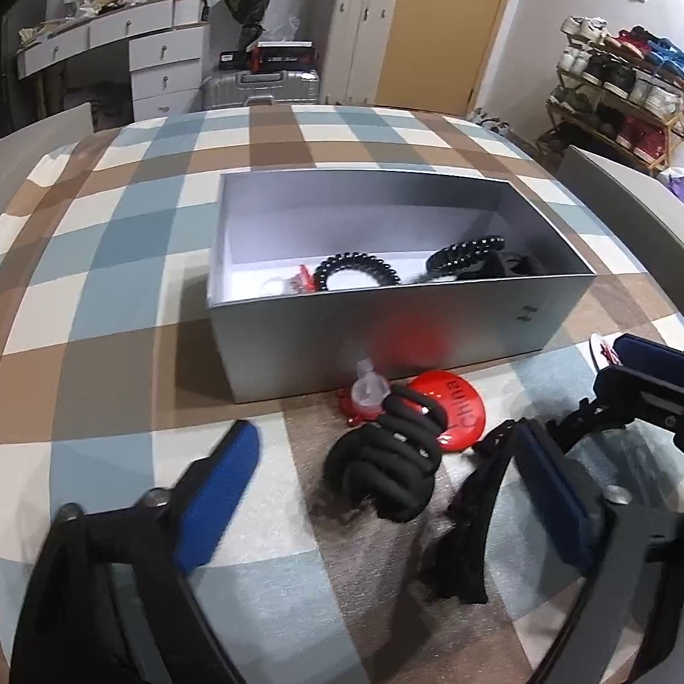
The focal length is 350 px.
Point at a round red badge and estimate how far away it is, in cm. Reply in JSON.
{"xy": [458, 419], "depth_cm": 15.9}
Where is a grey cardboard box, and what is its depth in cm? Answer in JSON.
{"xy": [386, 336], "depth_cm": 14.3}
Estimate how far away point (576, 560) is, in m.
0.056
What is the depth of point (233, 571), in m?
0.102
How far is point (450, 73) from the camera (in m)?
1.851
